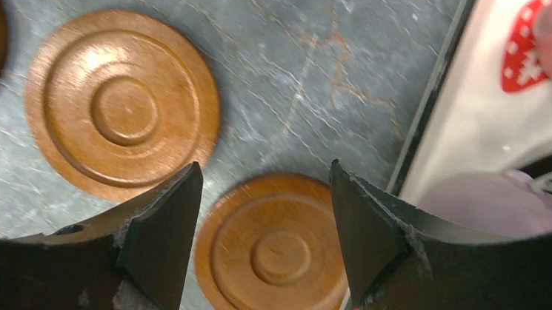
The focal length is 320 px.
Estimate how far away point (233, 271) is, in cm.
20.4
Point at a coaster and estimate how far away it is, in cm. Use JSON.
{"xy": [123, 106], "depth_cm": 18.4}
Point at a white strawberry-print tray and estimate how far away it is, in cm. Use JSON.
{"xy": [504, 118], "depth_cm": 18.9}
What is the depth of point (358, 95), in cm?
18.9
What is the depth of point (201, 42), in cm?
18.3
